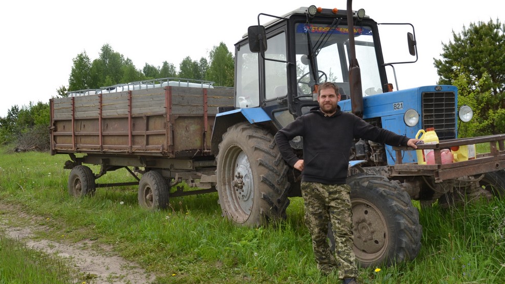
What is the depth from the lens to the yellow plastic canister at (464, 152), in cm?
455.9
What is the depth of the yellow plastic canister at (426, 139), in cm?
436.3
